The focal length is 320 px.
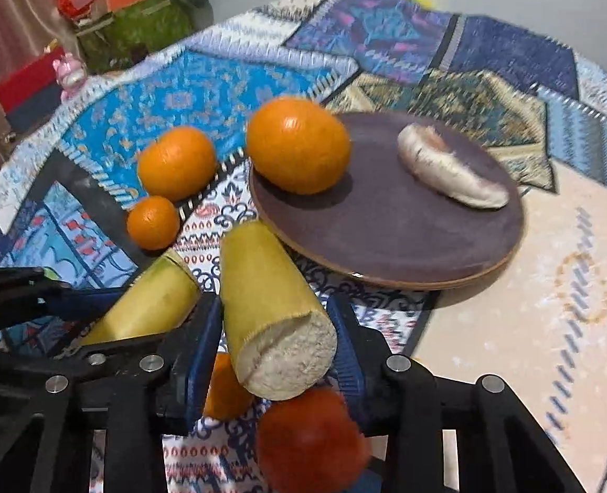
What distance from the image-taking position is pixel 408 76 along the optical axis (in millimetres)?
340

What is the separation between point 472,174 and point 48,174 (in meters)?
0.400

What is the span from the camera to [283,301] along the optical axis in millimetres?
101

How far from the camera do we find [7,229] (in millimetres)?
254

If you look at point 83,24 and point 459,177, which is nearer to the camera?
point 459,177

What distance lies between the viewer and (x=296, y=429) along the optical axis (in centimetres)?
10.7

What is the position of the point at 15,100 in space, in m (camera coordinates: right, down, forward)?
(-0.859, -0.428, 0.610)

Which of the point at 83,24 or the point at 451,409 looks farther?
the point at 83,24

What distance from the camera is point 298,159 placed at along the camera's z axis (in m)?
0.177

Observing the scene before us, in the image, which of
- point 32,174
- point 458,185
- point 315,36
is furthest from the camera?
point 315,36

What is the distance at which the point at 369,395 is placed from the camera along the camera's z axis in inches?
2.86

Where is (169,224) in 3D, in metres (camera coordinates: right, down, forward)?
(-0.087, -0.014, 0.198)

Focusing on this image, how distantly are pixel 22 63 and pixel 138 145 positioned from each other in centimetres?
155.6

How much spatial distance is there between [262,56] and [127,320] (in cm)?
37.0

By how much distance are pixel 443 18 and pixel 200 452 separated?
24.05 inches

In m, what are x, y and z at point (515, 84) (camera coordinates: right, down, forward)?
(0.267, -0.189, 0.298)

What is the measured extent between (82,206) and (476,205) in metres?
0.307

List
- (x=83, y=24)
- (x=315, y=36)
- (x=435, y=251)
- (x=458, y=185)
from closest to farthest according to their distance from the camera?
(x=435, y=251) → (x=458, y=185) → (x=315, y=36) → (x=83, y=24)

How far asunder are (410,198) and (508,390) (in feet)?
0.543

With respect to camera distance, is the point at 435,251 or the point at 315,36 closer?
the point at 435,251

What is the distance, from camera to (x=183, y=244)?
20.5cm

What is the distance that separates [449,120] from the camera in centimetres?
27.8

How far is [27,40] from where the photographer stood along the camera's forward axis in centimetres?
87.2
